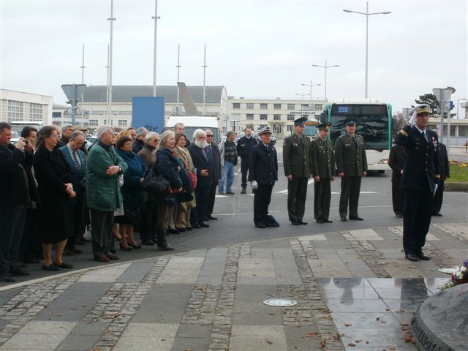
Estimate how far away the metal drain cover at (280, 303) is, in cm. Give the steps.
Edges: (263, 301), (297, 303)
Physical size ≈ 35.8 cm
Size in the image = √((297 − 263)² + (303 − 301)²) = 34 px
Focal length ≈ 700 px
Distance = focal length × physical size / size in the image = 700 × 35.8 / 34 = 737.1 cm
